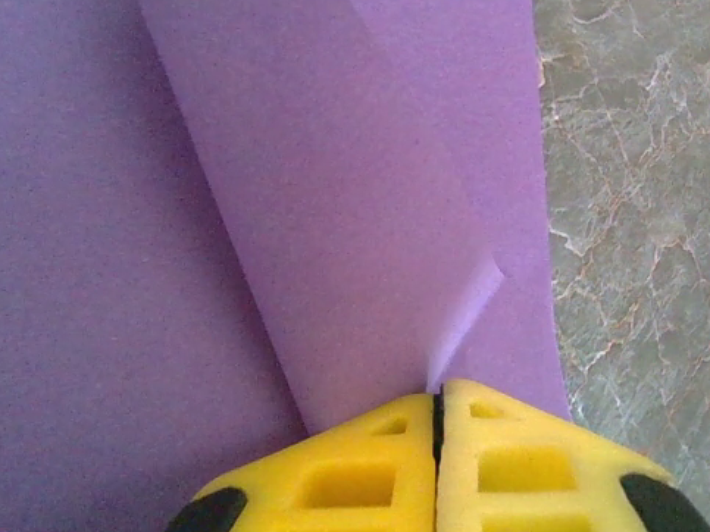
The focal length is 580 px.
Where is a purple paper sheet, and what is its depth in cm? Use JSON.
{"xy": [366, 260], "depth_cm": 8.5}
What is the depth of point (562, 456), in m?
0.069
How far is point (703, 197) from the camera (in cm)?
15.9
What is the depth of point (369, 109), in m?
0.084
